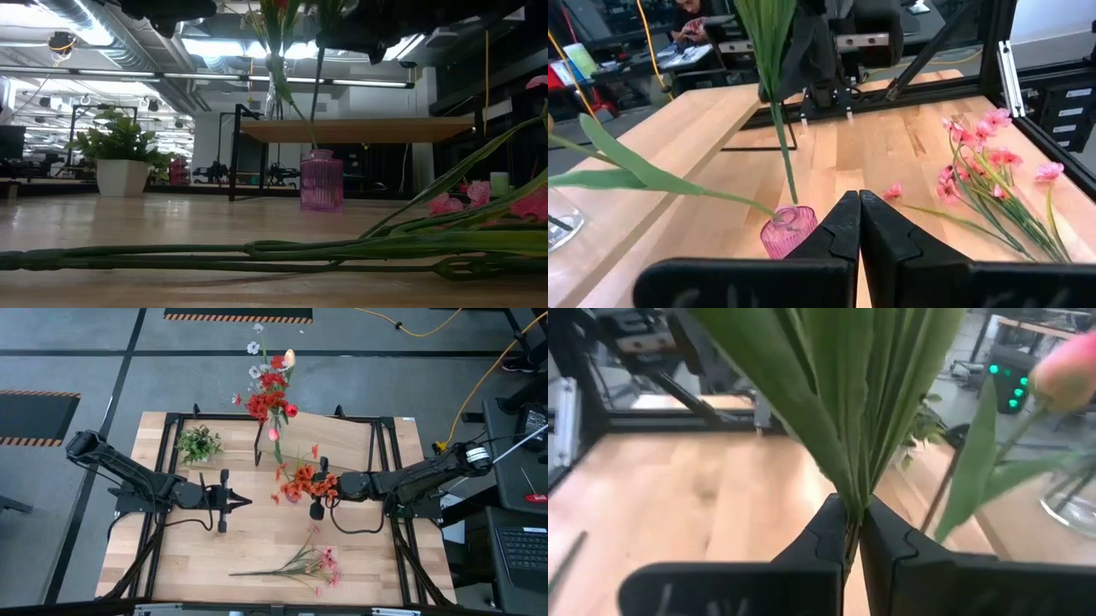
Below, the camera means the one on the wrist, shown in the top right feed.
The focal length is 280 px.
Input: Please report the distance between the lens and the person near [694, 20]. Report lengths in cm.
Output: 208.1
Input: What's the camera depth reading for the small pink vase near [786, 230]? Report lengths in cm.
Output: 30.8
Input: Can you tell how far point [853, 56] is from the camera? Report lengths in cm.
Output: 27.6
